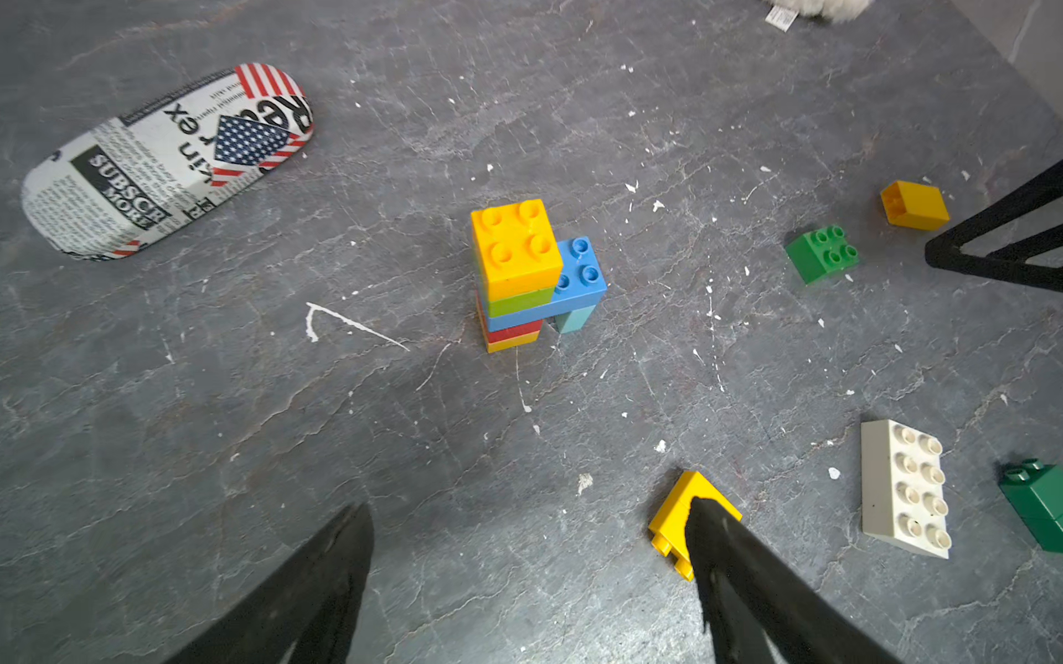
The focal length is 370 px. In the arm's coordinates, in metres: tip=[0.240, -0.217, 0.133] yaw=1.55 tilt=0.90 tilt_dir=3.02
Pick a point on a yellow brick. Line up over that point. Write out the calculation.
Yellow brick: at (518, 257)
Where the gripper would land: (503, 512)
Gap right in the picture: about -0.002 m
Gap up in the picture: about 0.089 m
Picture right, in the arm's axes = (cos(yaw), sin(yaw)) = (cos(1.55), sin(1.55)) = (0.021, 1.000)
Picture up, in the arm's axes = (-sin(yaw), cos(yaw)) = (-1.000, 0.021)
Move = gap right * picture right + gap up * picture up = -0.002 * (0.021, 1.000) + 0.089 * (-1.000, 0.021) = (-0.089, 0.000) m
Target = tip + move = (0.240, -0.217) + (-0.089, 0.000) = (0.151, -0.217) m
Length of the move = sqrt((-0.089)^2 + 0.000^2) = 0.089 m
Lined up already (within 0.02 m)? 0.089 >= 0.02, so no
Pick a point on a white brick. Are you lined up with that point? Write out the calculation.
White brick: at (887, 439)
Where the gripper would land: (503, 512)
Gap right in the picture: about 0.230 m
Gap up in the picture: about 0.035 m
Picture right, in the arm's axes = (cos(yaw), sin(yaw)) = (cos(1.55), sin(1.55)) = (0.021, 1.000)
Picture up, in the arm's axes = (-sin(yaw), cos(yaw)) = (-1.000, 0.021)
Move = gap right * picture right + gap up * picture up = 0.230 * (0.021, 1.000) + 0.035 * (-1.000, 0.021) = (-0.030, 0.231) m
Target = tip + move = (0.240, -0.217) + (-0.030, 0.231) = (0.210, 0.014) m
Length of the move = sqrt((-0.030)^2 + 0.231^2) = 0.233 m
Lined up (within 0.02 m)? 0.233 >= 0.02, so no
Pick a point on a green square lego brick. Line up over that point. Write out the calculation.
Green square lego brick: at (821, 252)
Where the gripper would land: (503, 512)
Gap right in the picture: about 0.225 m
Gap up in the picture: about 0.156 m
Picture right, in the arm's axes = (cos(yaw), sin(yaw)) = (cos(1.55), sin(1.55)) = (0.021, 1.000)
Picture up, in the arm's axes = (-sin(yaw), cos(yaw)) = (-1.000, 0.021)
Move = gap right * picture right + gap up * picture up = 0.225 * (0.021, 1.000) + 0.156 * (-1.000, 0.021) = (-0.151, 0.228) m
Target = tip + move = (0.240, -0.217) + (-0.151, 0.228) = (0.089, 0.011) m
Length of the move = sqrt((-0.151)^2 + 0.228^2) = 0.273 m
Lined up already (within 0.02 m)? 0.273 >= 0.02, so no
